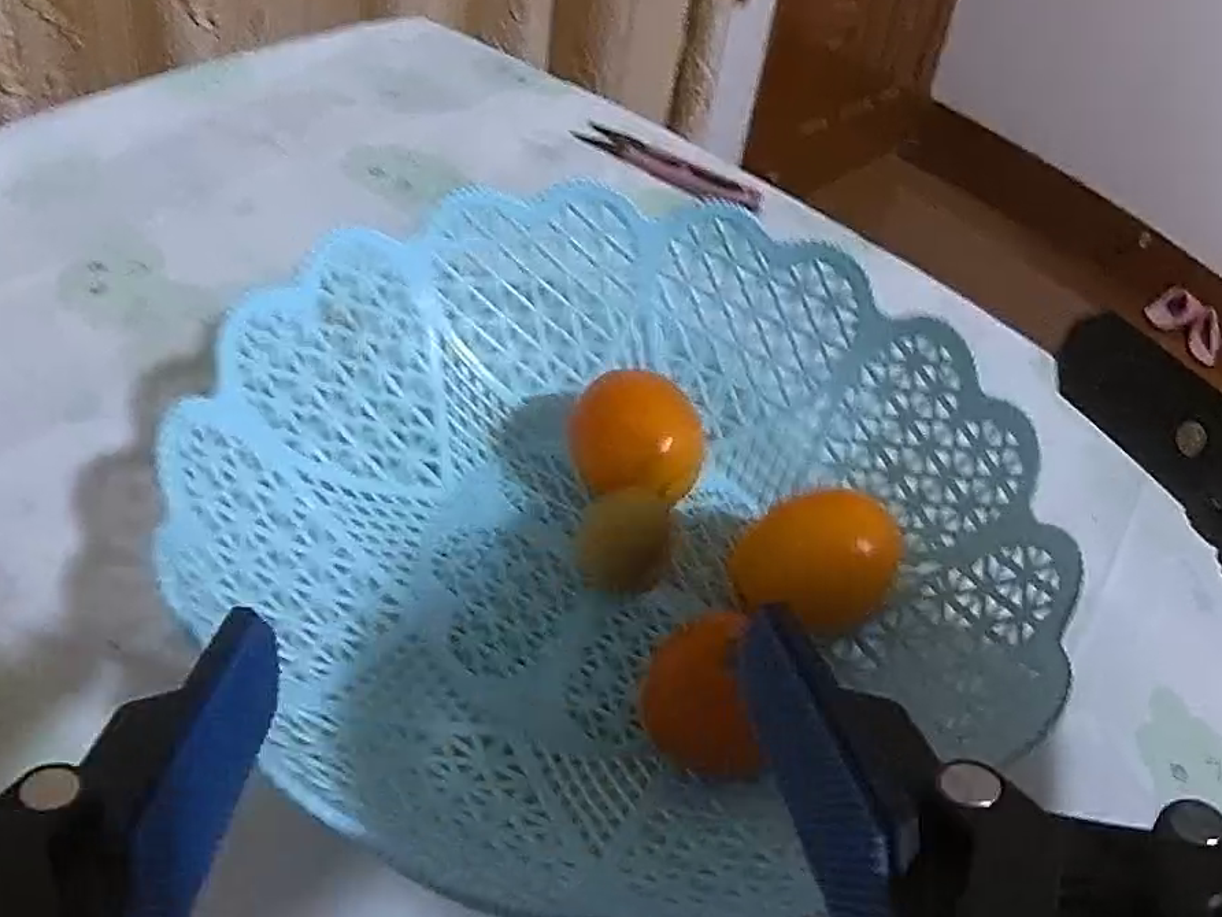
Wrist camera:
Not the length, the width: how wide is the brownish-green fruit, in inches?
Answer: I'd estimate 1.0 inches.
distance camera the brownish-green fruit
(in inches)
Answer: 8.2 inches, roughly.
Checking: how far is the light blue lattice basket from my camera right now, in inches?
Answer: About 9.2 inches.
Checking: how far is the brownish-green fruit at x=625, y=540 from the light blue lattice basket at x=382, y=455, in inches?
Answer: I'd say 2.8 inches.
